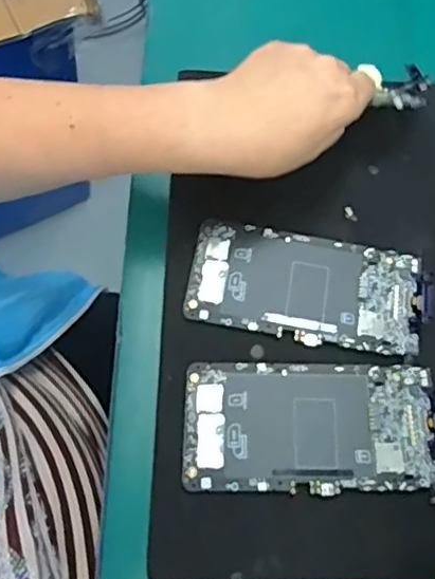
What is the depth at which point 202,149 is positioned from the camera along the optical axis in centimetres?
35.7

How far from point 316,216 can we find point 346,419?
0.457 feet

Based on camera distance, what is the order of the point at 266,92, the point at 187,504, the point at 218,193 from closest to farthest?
the point at 266,92 → the point at 187,504 → the point at 218,193

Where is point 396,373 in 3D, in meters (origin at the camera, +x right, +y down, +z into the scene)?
(0.117, 0.053, 0.416)

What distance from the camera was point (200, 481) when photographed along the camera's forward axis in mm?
397

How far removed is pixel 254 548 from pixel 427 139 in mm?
304

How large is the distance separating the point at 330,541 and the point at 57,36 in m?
0.585

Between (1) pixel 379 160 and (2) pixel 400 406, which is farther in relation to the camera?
(1) pixel 379 160

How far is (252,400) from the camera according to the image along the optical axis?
1.348 feet

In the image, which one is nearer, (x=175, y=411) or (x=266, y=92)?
(x=266, y=92)

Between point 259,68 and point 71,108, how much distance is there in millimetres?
116

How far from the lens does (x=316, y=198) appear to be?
45.2cm

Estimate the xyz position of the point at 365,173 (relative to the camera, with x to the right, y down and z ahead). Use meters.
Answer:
(0.114, -0.089, 0.463)

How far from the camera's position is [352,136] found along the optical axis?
1.544ft

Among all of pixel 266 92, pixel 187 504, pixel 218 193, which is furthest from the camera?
pixel 218 193

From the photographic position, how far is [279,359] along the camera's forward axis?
418mm

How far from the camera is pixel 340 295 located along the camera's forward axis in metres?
0.430

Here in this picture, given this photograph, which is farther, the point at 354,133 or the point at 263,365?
the point at 354,133

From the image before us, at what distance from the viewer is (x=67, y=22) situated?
2.231 ft

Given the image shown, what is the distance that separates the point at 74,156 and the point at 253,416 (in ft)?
0.637

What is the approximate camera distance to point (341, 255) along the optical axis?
0.438 m

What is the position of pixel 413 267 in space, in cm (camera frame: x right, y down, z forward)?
(13.8, -1.6, 43.5)

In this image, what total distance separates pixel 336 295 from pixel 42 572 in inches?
9.00
